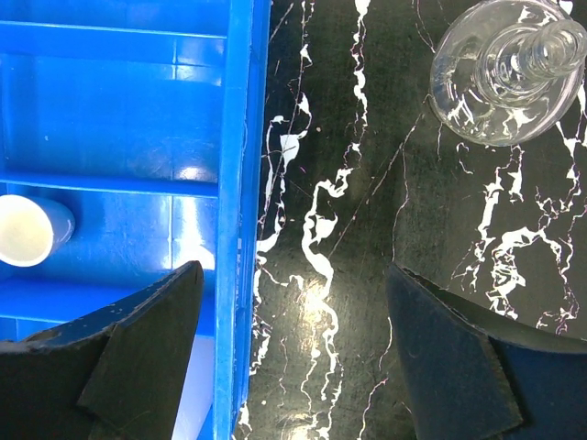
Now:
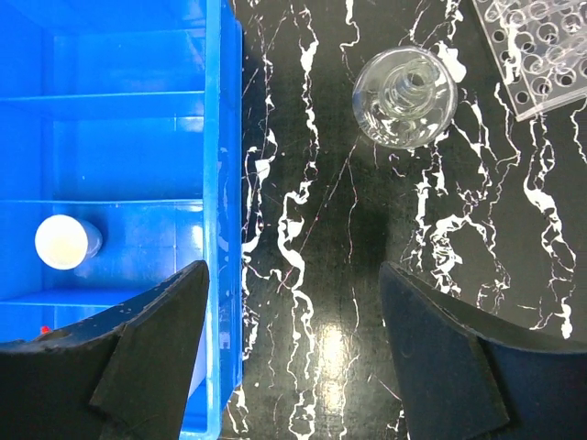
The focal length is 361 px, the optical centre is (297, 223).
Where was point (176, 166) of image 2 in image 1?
[174, 133]
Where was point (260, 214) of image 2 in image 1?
[281, 205]
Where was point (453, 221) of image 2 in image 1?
[523, 235]
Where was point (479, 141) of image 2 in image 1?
[575, 136]
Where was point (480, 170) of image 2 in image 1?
[569, 175]
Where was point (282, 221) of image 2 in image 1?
[309, 217]
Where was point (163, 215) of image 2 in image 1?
[155, 197]
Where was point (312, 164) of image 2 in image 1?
[355, 147]
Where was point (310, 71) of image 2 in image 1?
[365, 14]
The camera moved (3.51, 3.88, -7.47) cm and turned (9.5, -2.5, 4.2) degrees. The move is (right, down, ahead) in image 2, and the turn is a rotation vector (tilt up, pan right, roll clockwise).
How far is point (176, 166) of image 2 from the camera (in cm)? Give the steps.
Same point in image 1: (174, 133)
Lens distortion: small
With the camera's turn undone = (174, 133) rotated by (-9.5, 2.5, -4.2) degrees = (190, 204)
Disparity in y = 204 - 166 = 38 px
Pixels from centre = 204 - 223 = -19 px
Depth = (focal length * move down - pixels from centre * move ahead) / disparity = (361 * 3.88 - (-19) * (-7.47)) / 38 = (1400.68 - 141.93) / 38 = 1258.75 / 38 = 33.1 cm
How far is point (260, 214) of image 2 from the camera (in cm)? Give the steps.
Same point in image 1: (281, 205)
Lens distortion: small
With the camera's turn undone = (281, 205) rotated by (-9.5, 2.5, -4.2) degrees = (298, 266)
Disparity in y = 266 - 214 = 52 px
Pixels from centre = 266 - 223 = 43 px
Depth = (focal length * move down - pixels from centre * move ahead) / disparity = (361 * 3.88 - 43 * (-7.47)) / 52 = (1400.68 - (-321.21)) / 52 = 1721.89 / 52 = 33.1 cm
